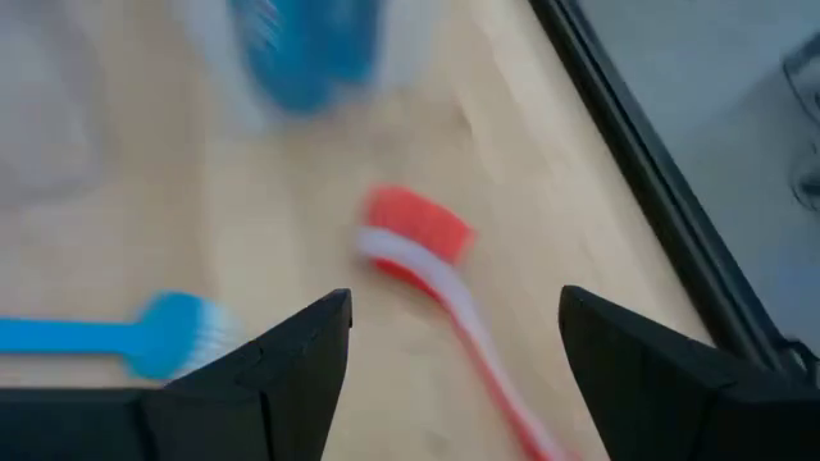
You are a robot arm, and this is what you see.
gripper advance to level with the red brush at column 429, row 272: 13 cm
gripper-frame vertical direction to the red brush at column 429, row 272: down
